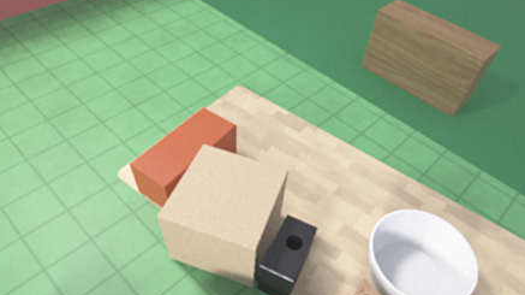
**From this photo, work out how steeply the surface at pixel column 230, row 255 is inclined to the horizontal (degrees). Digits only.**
90

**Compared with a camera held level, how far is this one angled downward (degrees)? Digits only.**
46

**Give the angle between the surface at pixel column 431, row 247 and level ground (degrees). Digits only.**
72

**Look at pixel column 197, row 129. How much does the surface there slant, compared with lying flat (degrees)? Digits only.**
0

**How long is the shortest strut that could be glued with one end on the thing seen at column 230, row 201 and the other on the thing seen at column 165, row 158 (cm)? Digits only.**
1.3

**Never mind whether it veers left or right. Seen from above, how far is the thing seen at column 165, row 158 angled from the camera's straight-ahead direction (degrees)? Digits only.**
32

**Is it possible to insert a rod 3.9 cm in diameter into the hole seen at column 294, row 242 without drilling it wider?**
No.

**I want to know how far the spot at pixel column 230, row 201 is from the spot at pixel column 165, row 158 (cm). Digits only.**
12.6

